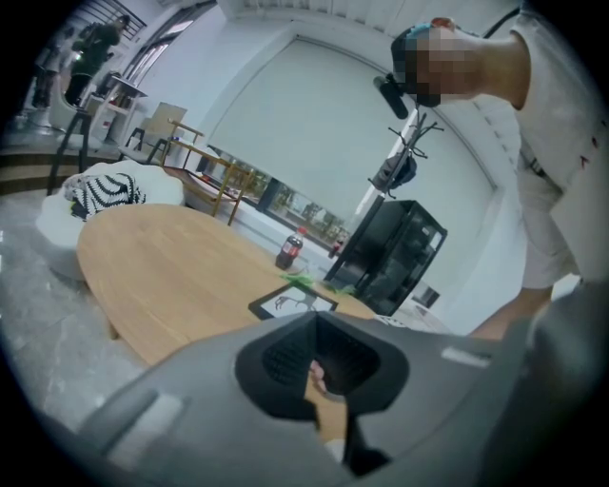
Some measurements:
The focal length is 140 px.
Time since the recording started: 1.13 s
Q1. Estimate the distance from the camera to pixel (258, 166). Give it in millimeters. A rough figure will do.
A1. 1199 mm

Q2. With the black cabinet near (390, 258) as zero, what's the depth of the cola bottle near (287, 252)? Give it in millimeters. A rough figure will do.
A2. -308 mm

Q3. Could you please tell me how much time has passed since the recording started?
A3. 1.13 seconds have passed since the recording started.

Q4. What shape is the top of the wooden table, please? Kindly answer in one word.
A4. Oval

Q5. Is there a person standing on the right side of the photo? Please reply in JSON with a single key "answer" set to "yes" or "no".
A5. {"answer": "yes"}

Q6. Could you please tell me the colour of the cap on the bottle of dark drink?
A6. Red

